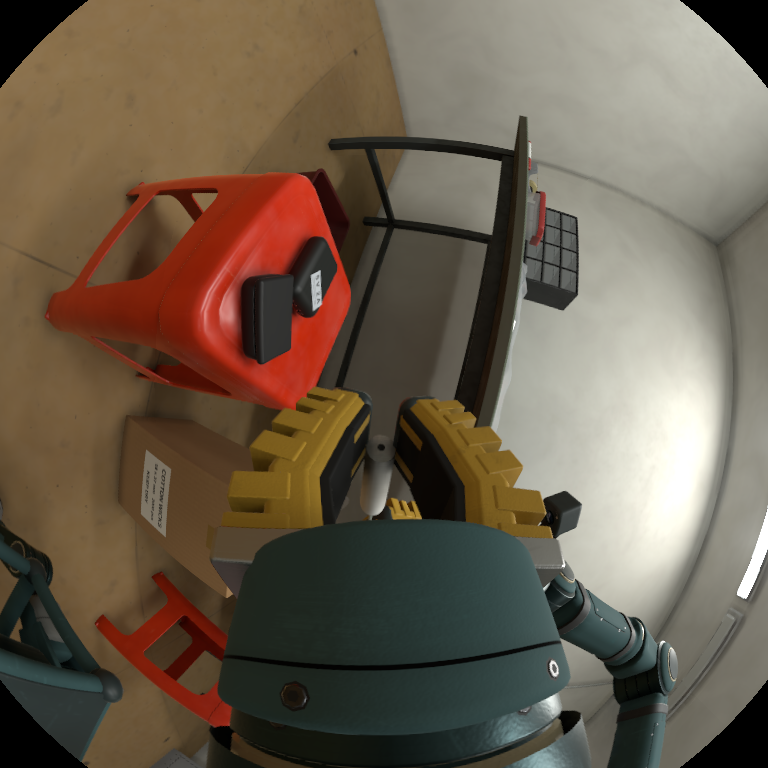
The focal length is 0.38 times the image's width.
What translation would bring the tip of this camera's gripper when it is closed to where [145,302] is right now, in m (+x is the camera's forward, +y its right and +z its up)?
(0.092, -0.230, 0.101)

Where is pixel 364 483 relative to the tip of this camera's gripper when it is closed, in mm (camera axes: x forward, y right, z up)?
(8, -8, -22)

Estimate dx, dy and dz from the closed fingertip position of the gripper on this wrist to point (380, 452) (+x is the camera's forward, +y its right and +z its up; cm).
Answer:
(0.2, -0.1, -0.6)

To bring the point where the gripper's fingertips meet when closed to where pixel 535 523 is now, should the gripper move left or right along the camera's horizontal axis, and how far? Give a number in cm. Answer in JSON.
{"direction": "right", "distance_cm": 4.3}

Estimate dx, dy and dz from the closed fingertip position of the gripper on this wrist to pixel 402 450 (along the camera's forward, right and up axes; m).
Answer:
(-0.001, 0.008, -0.005)

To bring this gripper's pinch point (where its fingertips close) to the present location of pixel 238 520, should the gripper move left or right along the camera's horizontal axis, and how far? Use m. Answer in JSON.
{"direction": "left", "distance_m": 0.032}

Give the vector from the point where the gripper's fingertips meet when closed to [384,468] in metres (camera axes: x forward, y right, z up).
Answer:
(-0.001, 0.001, -0.012)

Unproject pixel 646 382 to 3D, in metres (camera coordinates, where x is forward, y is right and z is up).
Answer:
(1.143, 1.436, 0.008)

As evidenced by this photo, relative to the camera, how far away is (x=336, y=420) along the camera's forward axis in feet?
0.311

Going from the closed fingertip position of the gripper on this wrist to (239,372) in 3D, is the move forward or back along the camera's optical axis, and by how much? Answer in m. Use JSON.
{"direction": "forward", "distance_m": 0.156}

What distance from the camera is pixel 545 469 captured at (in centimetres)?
121.6

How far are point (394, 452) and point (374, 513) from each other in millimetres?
35

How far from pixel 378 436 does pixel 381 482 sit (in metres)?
0.020

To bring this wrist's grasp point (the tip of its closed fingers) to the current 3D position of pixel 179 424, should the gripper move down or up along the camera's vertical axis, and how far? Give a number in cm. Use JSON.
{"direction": "down", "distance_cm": 8.2}

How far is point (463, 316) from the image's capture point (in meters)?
1.400

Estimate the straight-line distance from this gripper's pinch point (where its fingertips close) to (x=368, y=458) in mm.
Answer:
10

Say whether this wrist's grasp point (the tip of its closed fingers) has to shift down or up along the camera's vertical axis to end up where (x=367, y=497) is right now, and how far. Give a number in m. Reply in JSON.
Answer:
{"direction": "down", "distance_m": 0.029}

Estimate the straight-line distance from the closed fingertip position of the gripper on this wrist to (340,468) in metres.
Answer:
0.034

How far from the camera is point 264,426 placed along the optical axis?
3.620 feet
